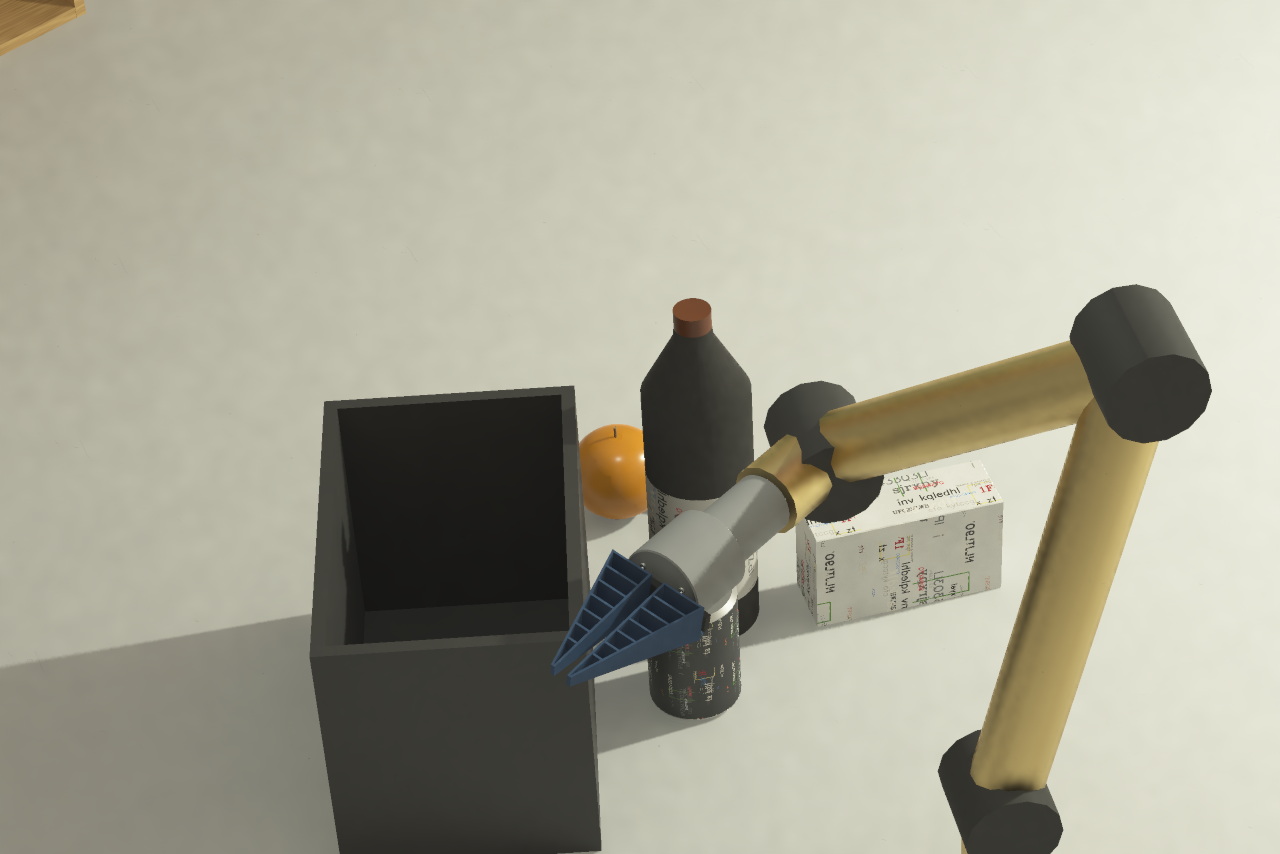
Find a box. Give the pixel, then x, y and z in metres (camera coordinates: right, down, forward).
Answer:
[905,546], at (0.216, 0.097, 2.655)

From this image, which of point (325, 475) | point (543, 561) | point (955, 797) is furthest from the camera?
point (543, 561)

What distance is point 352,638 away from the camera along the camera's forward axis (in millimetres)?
2595

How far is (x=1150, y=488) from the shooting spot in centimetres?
280.2

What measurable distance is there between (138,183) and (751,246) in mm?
625

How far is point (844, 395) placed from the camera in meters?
2.37

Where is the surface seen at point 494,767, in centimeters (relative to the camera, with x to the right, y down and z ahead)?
(-10.9, 25.5, 244.0)

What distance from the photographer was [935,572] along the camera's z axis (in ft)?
8.80

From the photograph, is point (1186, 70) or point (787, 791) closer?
point (787, 791)

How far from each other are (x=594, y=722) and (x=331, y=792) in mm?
221

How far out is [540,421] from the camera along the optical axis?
260.4 centimetres

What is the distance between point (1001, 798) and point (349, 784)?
19.53 inches

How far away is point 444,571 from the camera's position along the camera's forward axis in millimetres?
2699

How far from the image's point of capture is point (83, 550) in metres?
2.81

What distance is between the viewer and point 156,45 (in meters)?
3.44

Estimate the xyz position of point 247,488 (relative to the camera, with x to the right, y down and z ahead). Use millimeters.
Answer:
(-345, 54, 2862)

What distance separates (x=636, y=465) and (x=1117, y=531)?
67.4 cm

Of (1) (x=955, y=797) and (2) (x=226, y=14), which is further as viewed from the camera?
(2) (x=226, y=14)
